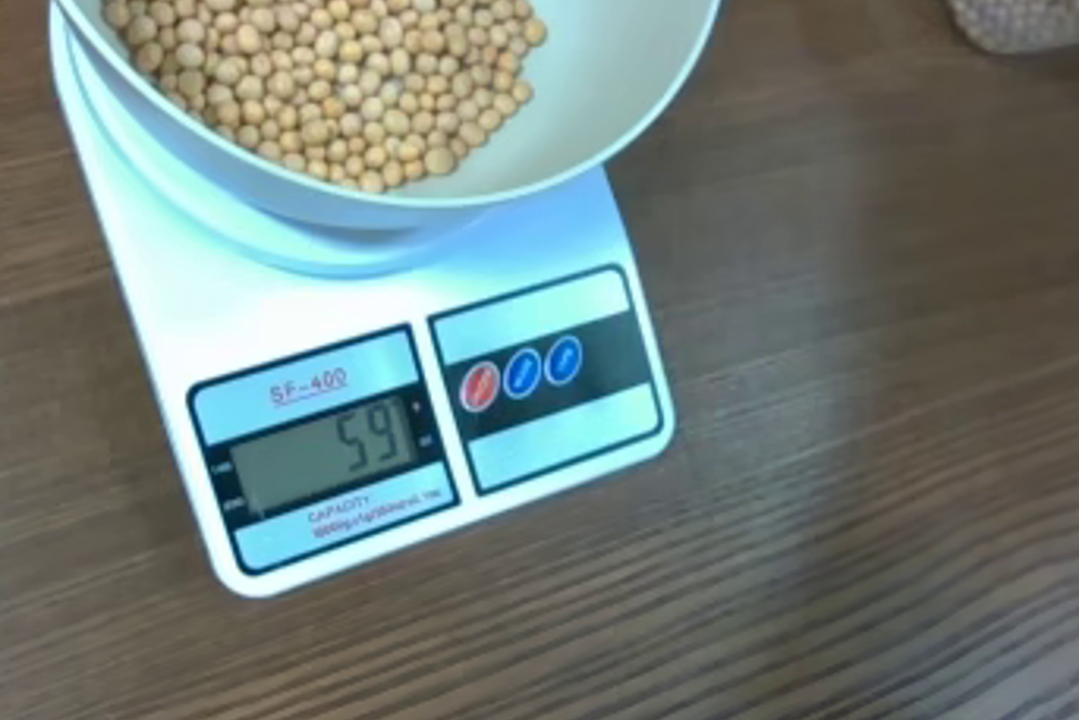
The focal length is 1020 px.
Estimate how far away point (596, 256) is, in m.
0.32
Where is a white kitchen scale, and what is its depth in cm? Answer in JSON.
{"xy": [394, 400], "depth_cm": 29.5}
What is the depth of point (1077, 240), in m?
0.40
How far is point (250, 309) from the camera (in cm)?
28.2
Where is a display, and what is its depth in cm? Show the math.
Pixel: (344, 448)
Edges: (240, 483), (407, 428)
Size in pixels = sqrt((407 - 240)^2 + (483 - 428)^2) = 176 px
Physical size: about 5.1 cm
Distance = focal length * physical size / size in pixels = 1020 * 5.1 / 176 = 29.6 cm
